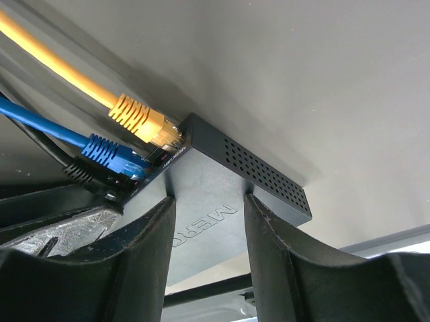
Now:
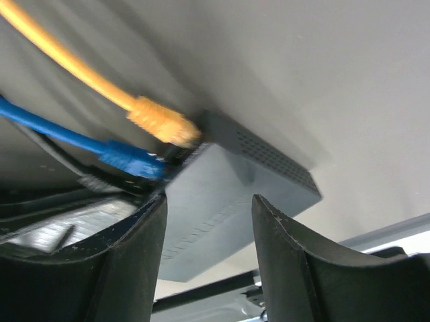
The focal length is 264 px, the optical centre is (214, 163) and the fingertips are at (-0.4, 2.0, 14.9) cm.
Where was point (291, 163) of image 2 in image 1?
[281, 177]
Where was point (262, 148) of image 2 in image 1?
[250, 159]
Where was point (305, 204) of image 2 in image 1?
[297, 222]
